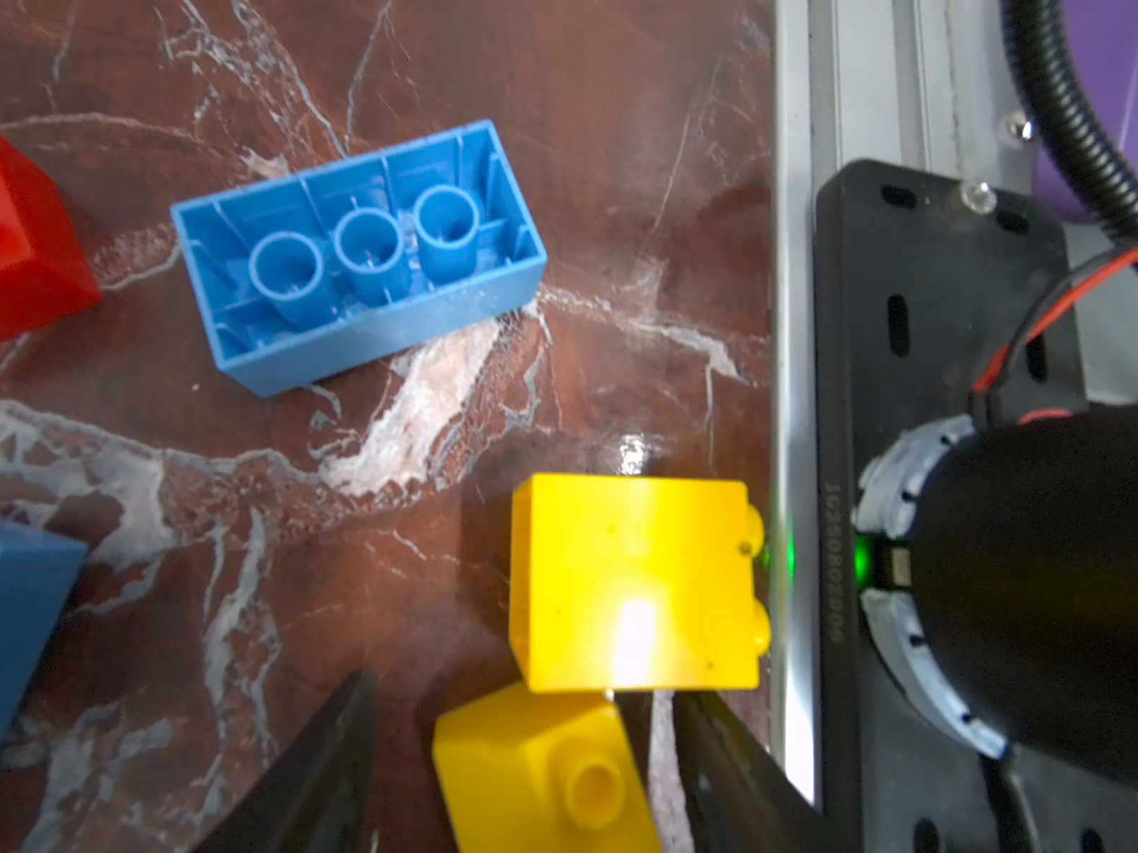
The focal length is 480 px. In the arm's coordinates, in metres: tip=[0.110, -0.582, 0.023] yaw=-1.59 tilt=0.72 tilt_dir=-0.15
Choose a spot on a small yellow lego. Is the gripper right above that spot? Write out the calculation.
Small yellow lego: at (538, 768)
Where the gripper would land: (520, 701)
Error right in the image ≈ 0.001 m
Error up in the image ≈ -0.005 m
Image right, in the arm's axes = (cos(yaw), sin(yaw)) = (cos(-1.59), sin(-1.59)) = (-0.019, -1.000)
Image up, in the arm's axes = (-sin(yaw), cos(yaw)) = (1.000, -0.019)
Move = error right * image right + error up * image up = 0.001 * (-0.019, -1.000) + (-0.005) * (1.000, -0.019) = (-0.005, -0.001) m
Goal = tip + move = (0.110, -0.582) + (-0.005, -0.001) = (0.105, -0.583) m
Length of the move = sqrt((-0.005)^2 + (-0.001)^2) = 0.005 m
Lined up (within 0.02 m)? 0.005 < 0.02, so yes
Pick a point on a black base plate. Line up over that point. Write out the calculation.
Black base plate: at (938, 333)
Where the gripper would land: (520, 701)
Error right in the image ≈ 0.107 m
Error up in the image ≈ 0.076 m
Image right, in the arm's axes = (cos(yaw), sin(yaw)) = (cos(-1.59), sin(-1.59)) = (-0.019, -1.000)
Image up, in the arm's axes = (-sin(yaw), cos(yaw)) = (1.000, -0.019)
Move = error right * image right + error up * image up = 0.107 * (-0.019, -1.000) + 0.076 * (1.000, -0.019) = (0.074, -0.108) m
Goal = tip + move = (0.110, -0.582) + (0.074, -0.108) = (0.184, -0.690) m
Length of the move = sqrt(0.074^2 + (-0.108)^2) = 0.131 m
Lined up before moving (within 0.02 m)? 0.131 >= 0.02, so no
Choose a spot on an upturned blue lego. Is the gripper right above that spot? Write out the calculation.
Upturned blue lego: at (362, 258)
Where the gripper would land: (520, 701)
Error right in the image ≈ -0.035 m
Error up in the image ≈ 0.083 m
Image right, in the arm's axes = (cos(yaw), sin(yaw)) = (cos(-1.59), sin(-1.59)) = (-0.019, -1.000)
Image up, in the arm's axes = (-sin(yaw), cos(yaw)) = (1.000, -0.019)
Move = error right * image right + error up * image up = -0.035 * (-0.019, -1.000) + 0.083 * (1.000, -0.019) = (0.084, 0.033) m
Goal = tip + move = (0.110, -0.582) + (0.084, 0.033) = (0.194, -0.549) m
Length of the move = sqrt(0.084^2 + 0.033^2) = 0.090 m
Lined up (within 0.02 m)? 0.090 >= 0.02, so no
